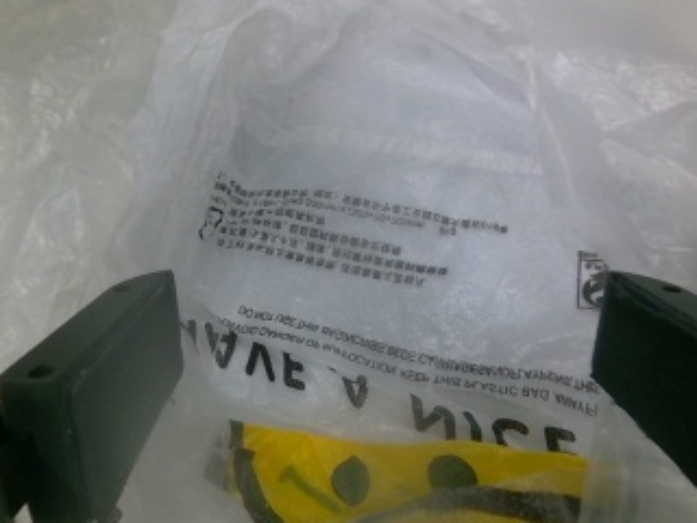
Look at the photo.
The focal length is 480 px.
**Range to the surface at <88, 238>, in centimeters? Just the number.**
20.6

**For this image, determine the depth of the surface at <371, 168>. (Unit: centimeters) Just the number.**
19.0

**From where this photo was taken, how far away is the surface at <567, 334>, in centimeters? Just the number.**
15.5

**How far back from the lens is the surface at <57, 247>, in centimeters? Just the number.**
20.6

